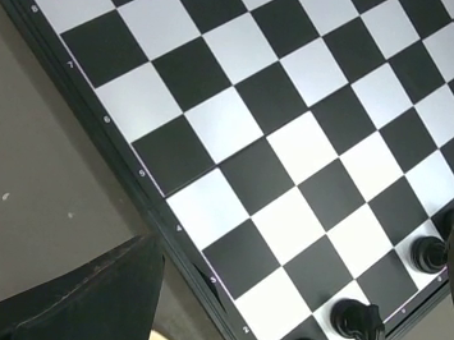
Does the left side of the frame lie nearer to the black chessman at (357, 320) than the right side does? No
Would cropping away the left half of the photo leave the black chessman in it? Yes
